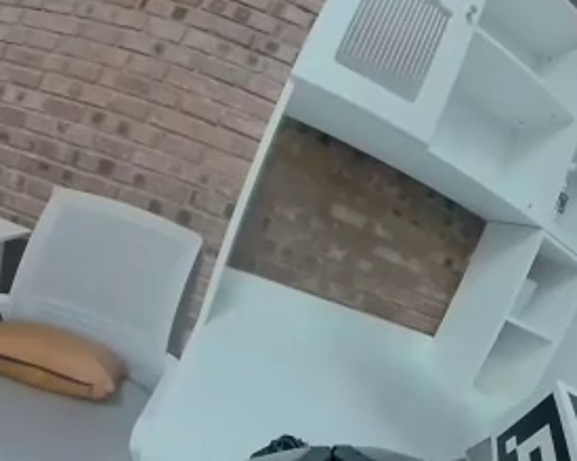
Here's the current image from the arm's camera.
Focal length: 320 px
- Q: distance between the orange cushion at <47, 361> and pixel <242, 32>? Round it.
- approx 94 centimeters
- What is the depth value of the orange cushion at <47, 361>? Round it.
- The camera is 58 centimeters from the orange cushion at <47, 361>.
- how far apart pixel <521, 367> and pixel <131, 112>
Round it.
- Estimated: 137 centimeters.
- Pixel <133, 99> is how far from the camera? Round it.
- Approximately 82 centimeters.
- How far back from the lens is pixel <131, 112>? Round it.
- The camera is 82 centimeters from pixel <131, 112>.
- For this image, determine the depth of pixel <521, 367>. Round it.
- Around 78 centimeters.
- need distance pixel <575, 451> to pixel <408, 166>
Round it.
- That's roughly 77 centimeters.
